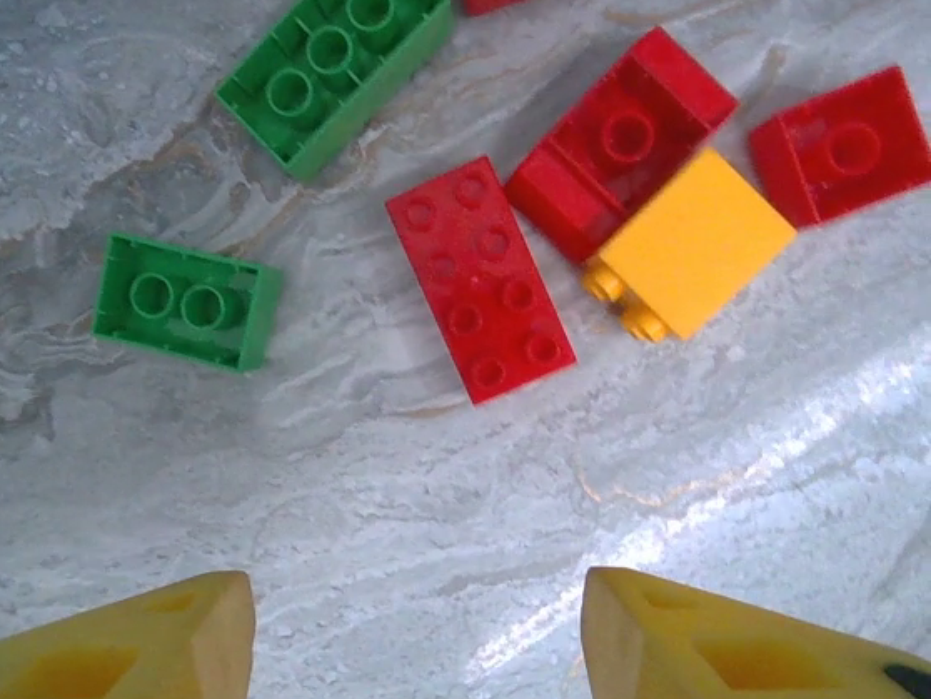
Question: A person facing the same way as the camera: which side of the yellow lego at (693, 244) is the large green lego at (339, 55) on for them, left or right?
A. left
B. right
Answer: A. left

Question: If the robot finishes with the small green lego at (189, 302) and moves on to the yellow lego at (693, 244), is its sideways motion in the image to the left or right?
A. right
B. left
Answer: A. right

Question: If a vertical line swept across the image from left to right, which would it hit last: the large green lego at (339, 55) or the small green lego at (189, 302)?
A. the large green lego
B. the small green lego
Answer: A. the large green lego

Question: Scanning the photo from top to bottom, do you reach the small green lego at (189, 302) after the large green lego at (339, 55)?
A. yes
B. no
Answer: A. yes

